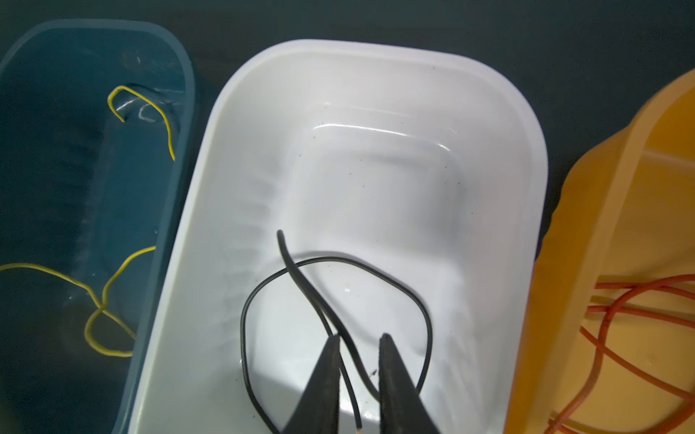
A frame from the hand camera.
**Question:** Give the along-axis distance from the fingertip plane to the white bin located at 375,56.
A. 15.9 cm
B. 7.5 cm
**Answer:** B. 7.5 cm

